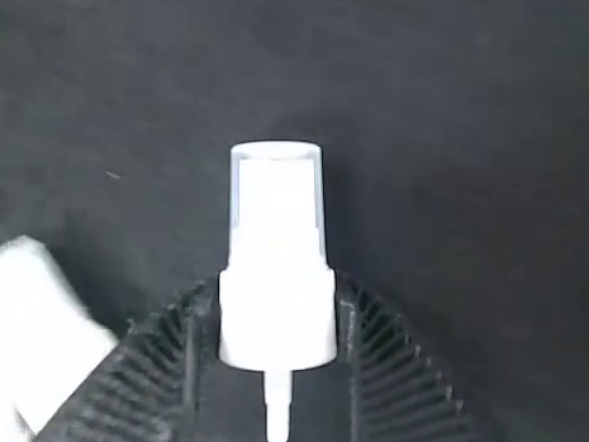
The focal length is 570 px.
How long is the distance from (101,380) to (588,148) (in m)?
0.10

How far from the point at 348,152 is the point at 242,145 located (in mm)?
21

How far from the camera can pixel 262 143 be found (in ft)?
0.33

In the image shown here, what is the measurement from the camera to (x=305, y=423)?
0.415ft

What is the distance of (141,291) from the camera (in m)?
0.12

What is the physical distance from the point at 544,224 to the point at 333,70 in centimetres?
5.1

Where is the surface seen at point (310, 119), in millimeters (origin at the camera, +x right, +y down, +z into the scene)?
(3, -20, 111)

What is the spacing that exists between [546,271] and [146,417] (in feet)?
0.26

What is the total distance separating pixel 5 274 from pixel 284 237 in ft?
0.18

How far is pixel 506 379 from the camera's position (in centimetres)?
12.0

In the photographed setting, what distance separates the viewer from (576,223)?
0.11m

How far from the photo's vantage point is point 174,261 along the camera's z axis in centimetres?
12.0

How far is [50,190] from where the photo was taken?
0.12 m

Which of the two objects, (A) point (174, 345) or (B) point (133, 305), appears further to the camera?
(B) point (133, 305)

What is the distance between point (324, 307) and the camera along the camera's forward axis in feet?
0.34

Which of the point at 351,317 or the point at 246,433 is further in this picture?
the point at 246,433

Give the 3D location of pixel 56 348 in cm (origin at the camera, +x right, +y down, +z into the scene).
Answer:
(-4.6, 2.5, 11.2)

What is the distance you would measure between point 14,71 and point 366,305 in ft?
0.27

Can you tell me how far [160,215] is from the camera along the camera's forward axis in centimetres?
11.8

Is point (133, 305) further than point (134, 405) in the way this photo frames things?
Yes

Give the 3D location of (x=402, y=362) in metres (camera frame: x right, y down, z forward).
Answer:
(0.018, 0.024, 0.098)
